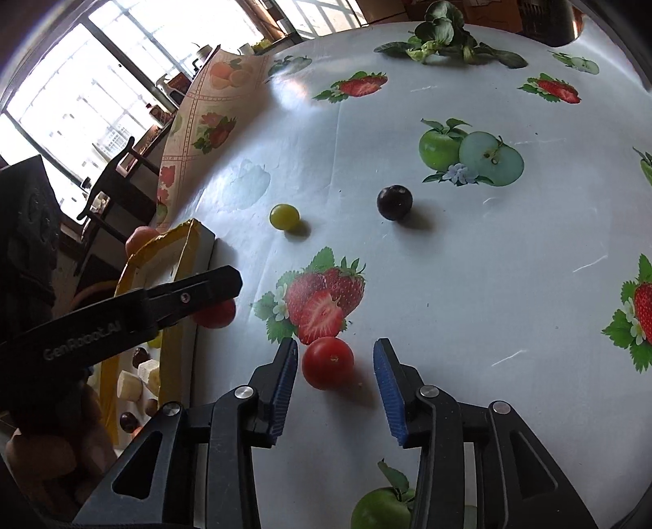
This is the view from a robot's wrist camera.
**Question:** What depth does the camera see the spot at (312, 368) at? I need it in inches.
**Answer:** 4.7 inches

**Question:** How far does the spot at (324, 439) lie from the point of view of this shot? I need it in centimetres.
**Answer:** 12.8 centimetres

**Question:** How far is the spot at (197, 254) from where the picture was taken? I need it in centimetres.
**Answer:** 23.6 centimetres

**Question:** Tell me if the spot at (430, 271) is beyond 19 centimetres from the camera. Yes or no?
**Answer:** no

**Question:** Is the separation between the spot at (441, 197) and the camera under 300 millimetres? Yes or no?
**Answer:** yes

